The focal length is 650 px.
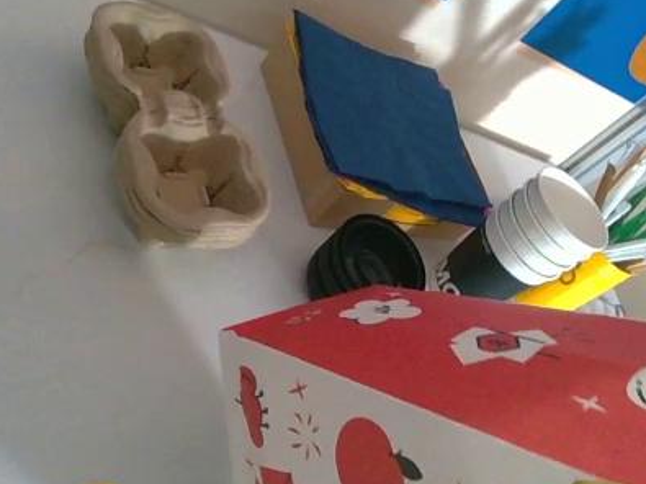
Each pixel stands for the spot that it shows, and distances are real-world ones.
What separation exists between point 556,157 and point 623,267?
0.390m

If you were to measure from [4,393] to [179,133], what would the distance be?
218 mm

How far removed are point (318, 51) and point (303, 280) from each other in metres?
0.232

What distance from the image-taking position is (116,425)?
15.93 inches

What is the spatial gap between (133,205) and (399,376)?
270mm

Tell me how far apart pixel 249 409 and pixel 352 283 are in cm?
22.6

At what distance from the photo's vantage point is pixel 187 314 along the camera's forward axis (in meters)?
0.479

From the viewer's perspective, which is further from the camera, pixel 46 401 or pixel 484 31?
pixel 484 31

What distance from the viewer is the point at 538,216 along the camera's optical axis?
548 millimetres

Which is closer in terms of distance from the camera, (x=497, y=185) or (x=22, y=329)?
(x=22, y=329)

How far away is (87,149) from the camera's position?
20.07 inches

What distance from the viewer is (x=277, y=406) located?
284 mm

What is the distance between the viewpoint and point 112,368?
1.390 ft

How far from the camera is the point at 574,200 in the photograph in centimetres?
57.8

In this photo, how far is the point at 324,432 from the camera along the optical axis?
0.256 m

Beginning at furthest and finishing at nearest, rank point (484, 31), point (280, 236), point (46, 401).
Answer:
1. point (484, 31)
2. point (280, 236)
3. point (46, 401)

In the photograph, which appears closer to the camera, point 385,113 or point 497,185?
point 385,113

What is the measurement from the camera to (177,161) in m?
0.502

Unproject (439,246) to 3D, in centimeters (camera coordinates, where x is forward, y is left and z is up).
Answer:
(68.6, -12.4, -0.5)

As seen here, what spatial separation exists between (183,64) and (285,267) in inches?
7.54

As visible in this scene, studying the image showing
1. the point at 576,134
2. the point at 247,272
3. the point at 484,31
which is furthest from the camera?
the point at 576,134

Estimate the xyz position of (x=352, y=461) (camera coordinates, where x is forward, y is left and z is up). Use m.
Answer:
(0.242, -0.011, -0.084)

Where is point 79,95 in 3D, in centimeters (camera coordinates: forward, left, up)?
(53.6, 20.0, 11.9)
